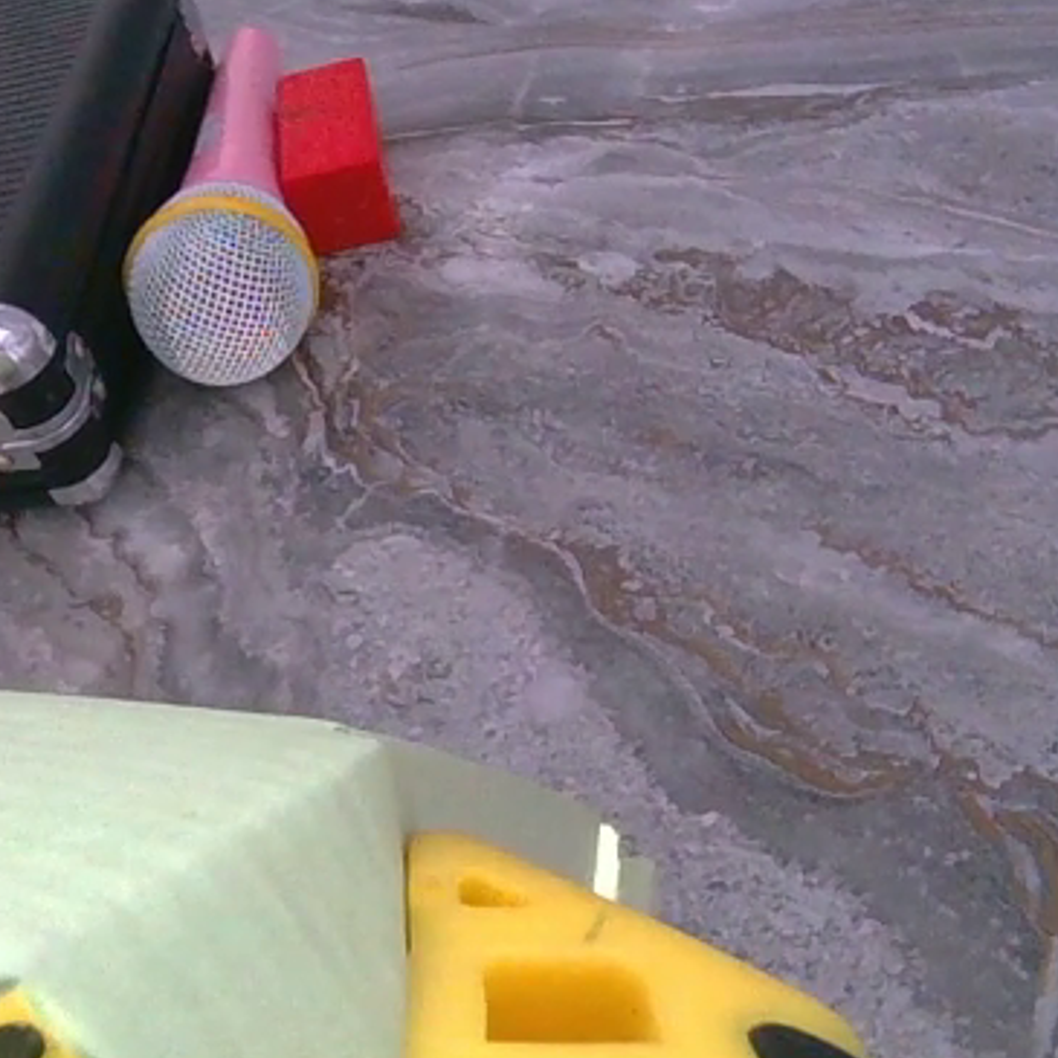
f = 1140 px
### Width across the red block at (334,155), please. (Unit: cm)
Looks like 3.2 cm.

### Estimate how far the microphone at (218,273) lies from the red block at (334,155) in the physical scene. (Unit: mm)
Around 70 mm.

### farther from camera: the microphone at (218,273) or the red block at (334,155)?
The red block.

